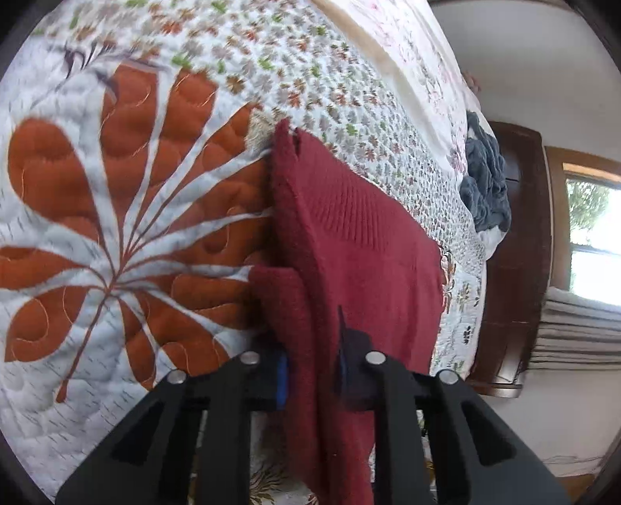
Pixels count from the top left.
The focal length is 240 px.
1. For the point at (453,252) and the point at (334,371), whose distance to the camera is larger?
The point at (453,252)
2. Please determine how far apart the point at (453,252) and the point at (307,284) are. Spell it out.
Fifty-seven centimetres
3. Estimate the camera's range to the point at (307,284). Spell it out.
Ten centimetres
4. How far from the camera would you say the point at (495,165) is? Spell it out.
Seventy-six centimetres
5. Say the depth of the point at (489,263). Spell it out.
One hundred nine centimetres
6. Can you tell if the point at (378,150) is more than 11 centimetres away from the camera? True or false?
True
